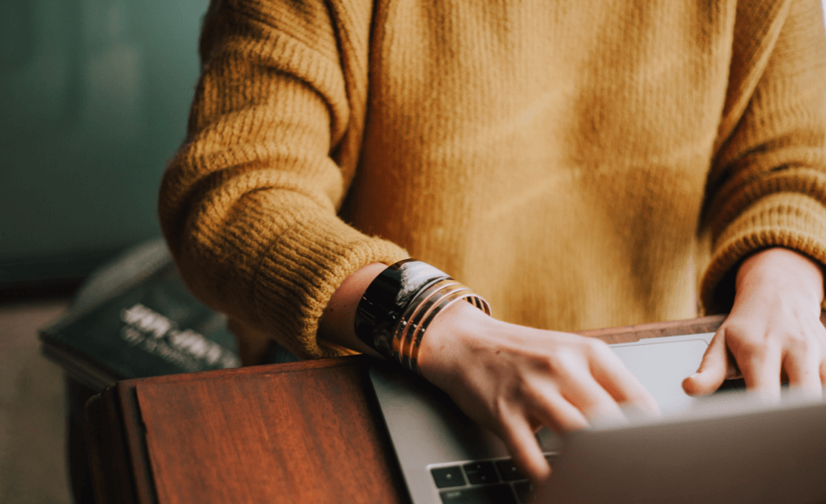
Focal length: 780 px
distance from camera to the thin metal bangle at pixel [435, 313] (meters) = 0.50
the thin metal bangle at pixel [435, 313] to the black bangle bracelet at pixel [406, 309] dist (meters) = 0.02
the laptop trackpad camera depth (meters) = 0.52
estimated 3D distance, the point at [670, 119] to the laptop trackpad at pixel [664, 368] (meters) = 0.30
the black bangle bracelet at pixel [406, 309] z-depth (meters) = 0.50
